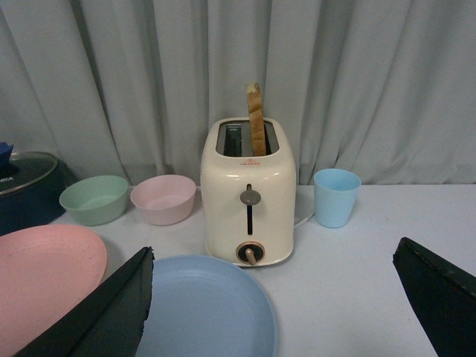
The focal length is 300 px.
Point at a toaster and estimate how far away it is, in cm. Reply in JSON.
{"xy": [248, 190], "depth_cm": 34.4}
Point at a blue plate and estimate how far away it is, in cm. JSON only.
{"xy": [210, 310], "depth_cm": 36.6}
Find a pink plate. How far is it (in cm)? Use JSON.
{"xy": [53, 263], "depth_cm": 43.3}
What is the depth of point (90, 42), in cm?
46.8
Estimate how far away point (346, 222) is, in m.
0.507
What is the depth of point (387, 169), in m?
0.594
